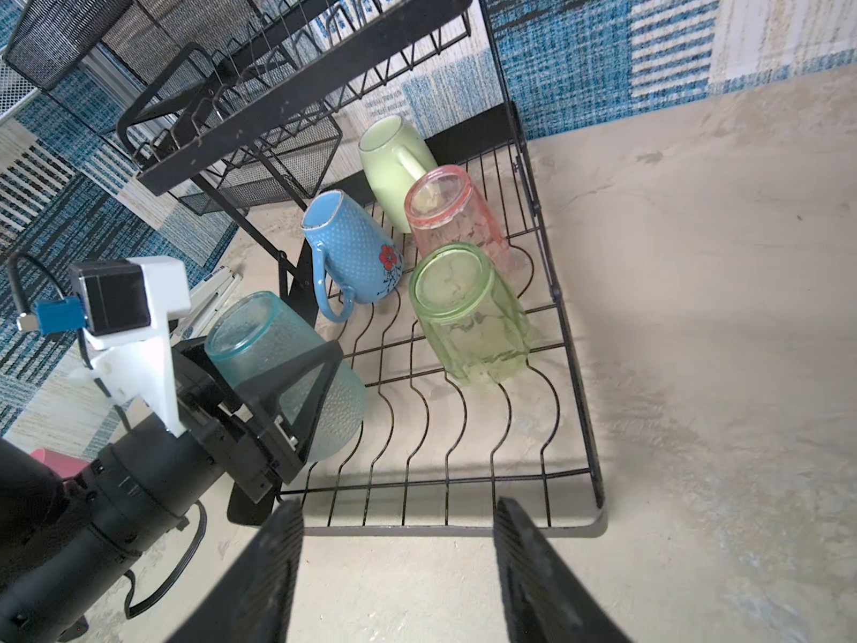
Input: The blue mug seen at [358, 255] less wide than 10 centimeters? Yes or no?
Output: yes
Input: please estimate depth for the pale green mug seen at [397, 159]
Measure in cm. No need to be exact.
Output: 38 centimeters
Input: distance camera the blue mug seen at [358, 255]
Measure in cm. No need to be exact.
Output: 38 centimeters
